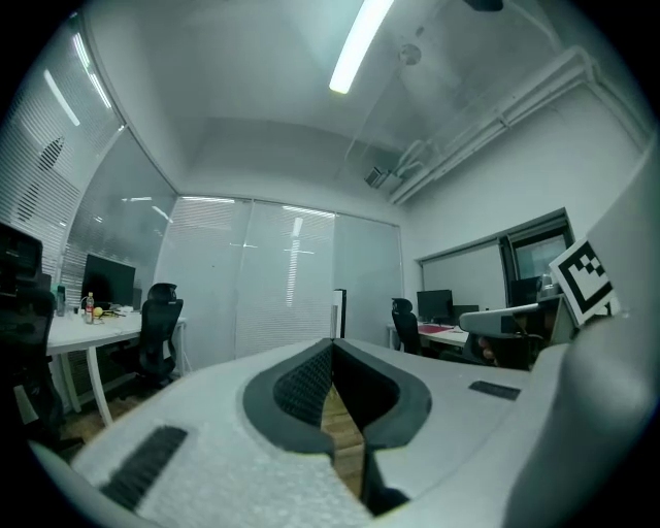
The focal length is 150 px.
In this picture, how far from the camera is the spot at (x=316, y=201) in meters? Round it. Number only. -> 2.2
Who's farther from the camera here, the spot at (x=398, y=302) or the spot at (x=279, y=147)? -> spot at (x=279, y=147)
How far is the spot at (x=347, y=227) from where the picture was taken in meters? Round it. Number only. -> 2.3
how far the spot at (x=347, y=227) from the spot at (x=316, y=201)
Answer in meters. Round it. Number only. -> 0.6
Not the pixel distance, the real one: how far is the spot at (x=327, y=216) from the spot at (x=279, y=147) in meters? Round it. Number only. -> 1.4
